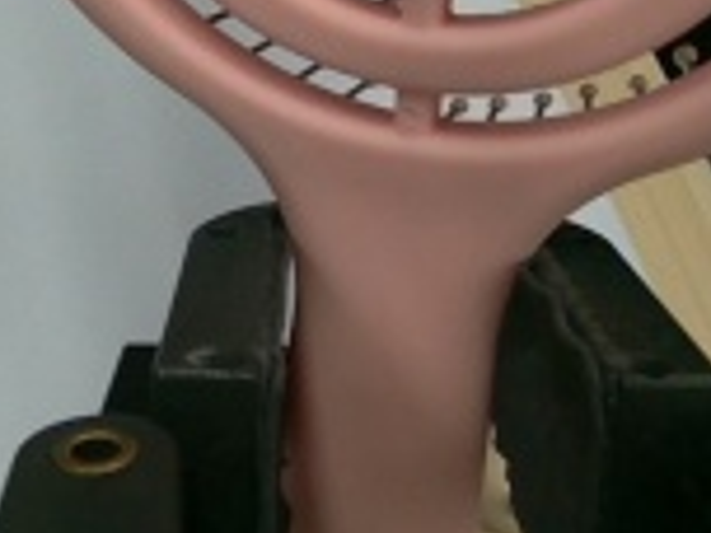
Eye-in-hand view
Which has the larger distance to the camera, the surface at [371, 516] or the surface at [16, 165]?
the surface at [16, 165]
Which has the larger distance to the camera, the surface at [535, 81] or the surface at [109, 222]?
the surface at [109, 222]
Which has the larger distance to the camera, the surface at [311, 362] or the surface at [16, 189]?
the surface at [16, 189]
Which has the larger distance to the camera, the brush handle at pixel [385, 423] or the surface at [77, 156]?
the surface at [77, 156]
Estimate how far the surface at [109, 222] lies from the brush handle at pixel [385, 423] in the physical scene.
23.9 centimetres
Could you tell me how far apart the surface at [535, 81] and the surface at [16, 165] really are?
26.2 centimetres
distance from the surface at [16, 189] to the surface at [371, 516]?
24.0 centimetres
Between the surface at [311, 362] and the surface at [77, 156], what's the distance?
24.7 centimetres
